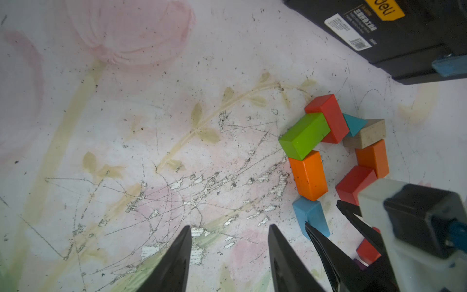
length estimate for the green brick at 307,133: 7 centimetres.
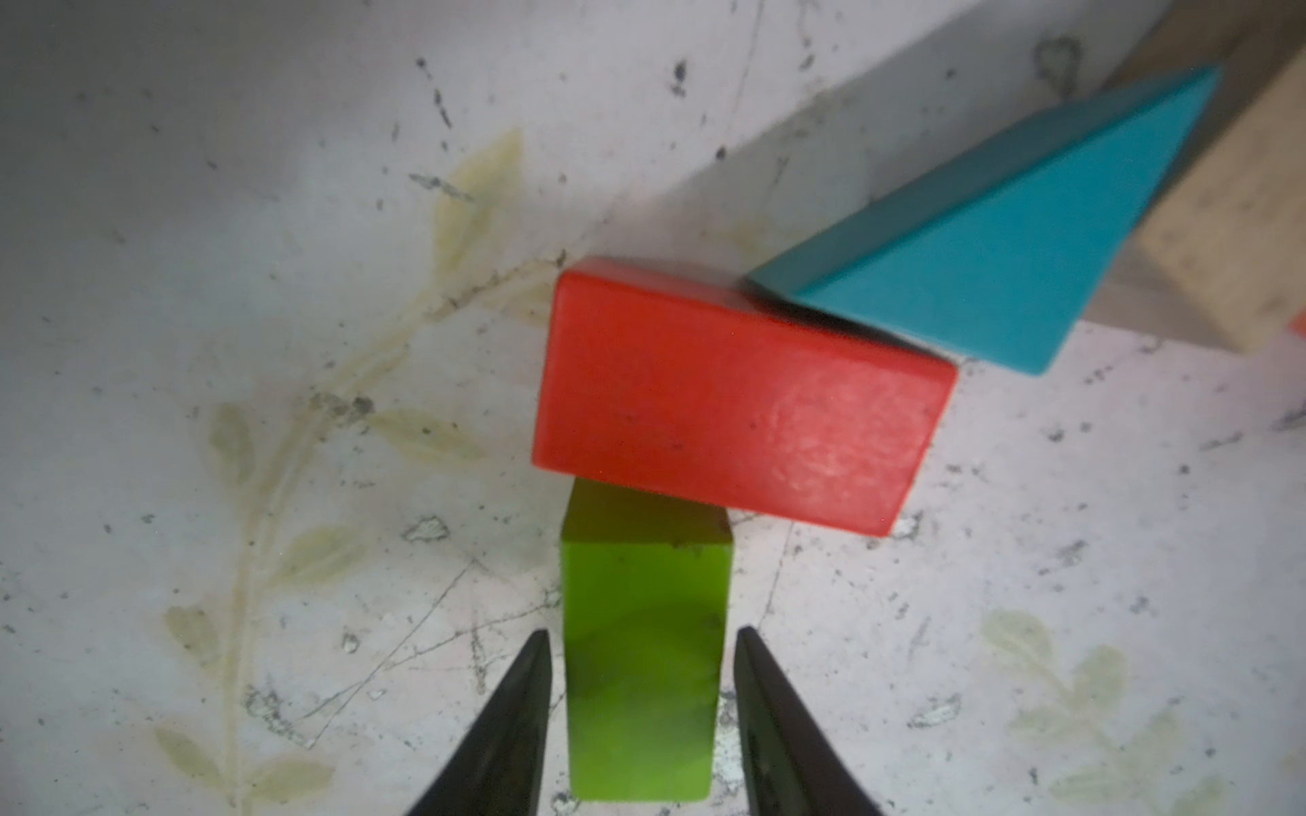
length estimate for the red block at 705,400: 6 centimetres.
